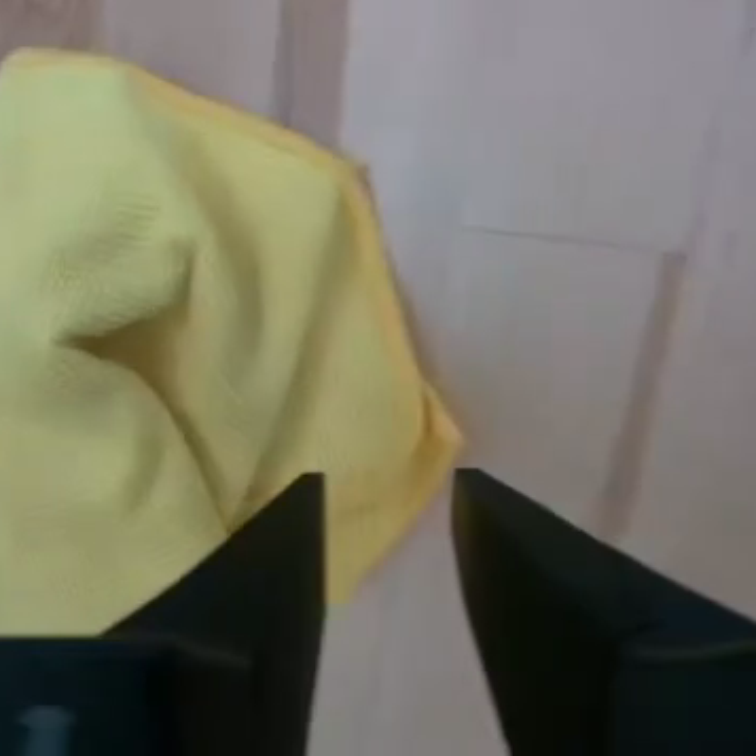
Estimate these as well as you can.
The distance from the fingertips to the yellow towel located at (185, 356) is 63 mm.
